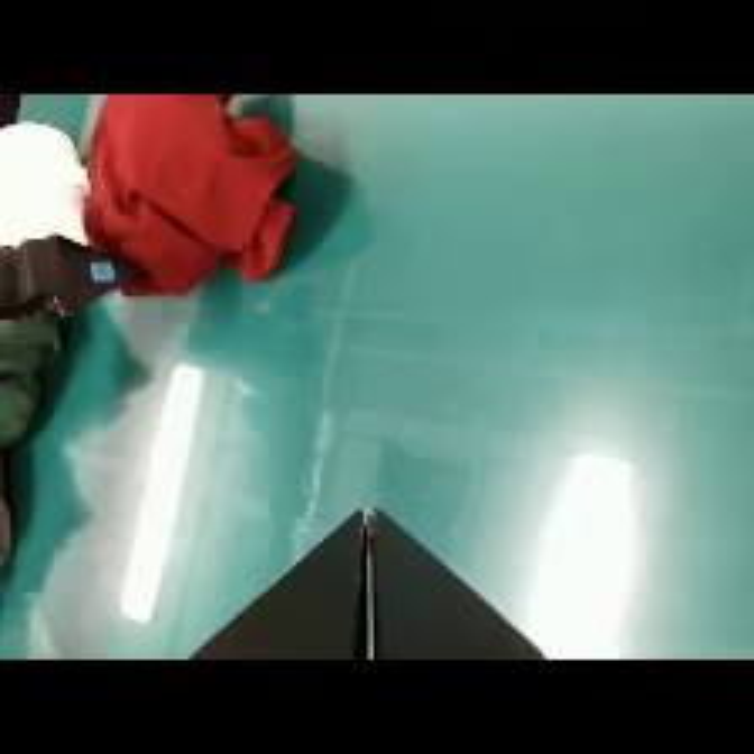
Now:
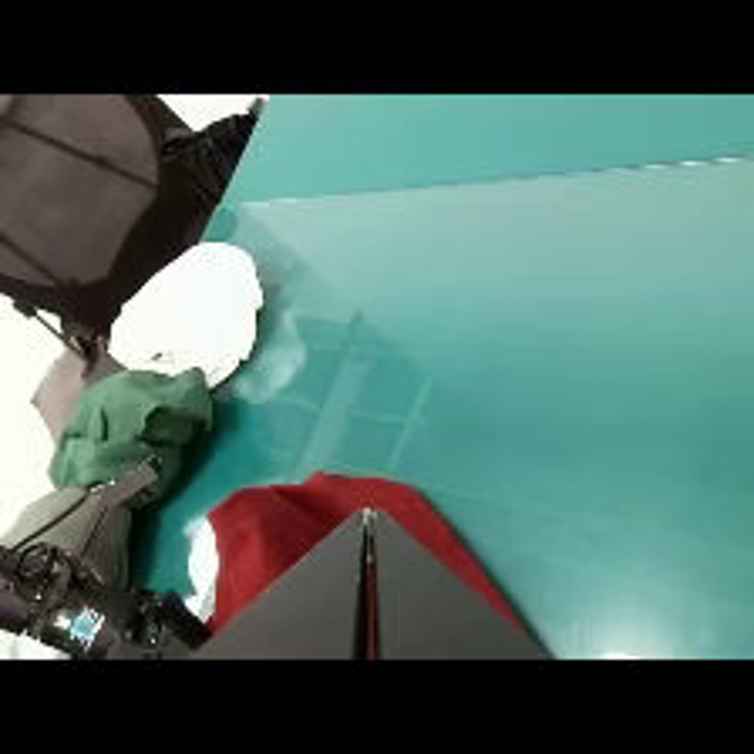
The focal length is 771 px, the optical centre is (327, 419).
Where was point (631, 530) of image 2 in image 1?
[498, 417]
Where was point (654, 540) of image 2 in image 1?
[523, 426]
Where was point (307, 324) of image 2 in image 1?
hidden
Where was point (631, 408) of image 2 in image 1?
[488, 273]
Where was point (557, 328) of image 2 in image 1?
[402, 184]
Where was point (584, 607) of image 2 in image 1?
[458, 510]
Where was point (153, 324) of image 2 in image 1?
out of view
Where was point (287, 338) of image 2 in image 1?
hidden
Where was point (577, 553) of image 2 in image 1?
[446, 450]
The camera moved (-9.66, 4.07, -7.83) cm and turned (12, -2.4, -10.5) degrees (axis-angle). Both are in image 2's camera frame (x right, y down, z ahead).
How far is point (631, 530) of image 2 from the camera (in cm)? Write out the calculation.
Match in image 1: (498, 417)
Lens distortion: small
Corrected for the turn = (498, 417) rotated by (-12, 2.4, 10.5) degrees = (519, 617)
Disparity in x = 519 - 631 = -112 px
Pixels from centre = 519 - 327 = 192 px
Depth = (focal length · move right - pixels from centre · move ahead) / disparity = (771 · (-9.66) - 192 · (-7.83)) / (-112) = (-7447.86 - (-1503.36)) / (-112) = -5944.5 / (-112) = 53.1 cm
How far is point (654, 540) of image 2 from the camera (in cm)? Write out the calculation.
Match in image 1: (523, 426)
Lens distortion: small
Corrected for the turn = (523, 426) rotated by (-12, 2.4, 10.5) degrees = (544, 631)
Disparity in x = 544 - 654 = -110 px
Pixels from centre = 544 - 327 = 217 px
Depth = (focal length · move right - pixels from centre · move ahead) / disparity = (771 · (-9.66) - 217 · (-7.83)) / (-110) = (-7447.86 - (-1699.11)) / (-110) = -5748.75 / (-110) = 52.3 cm
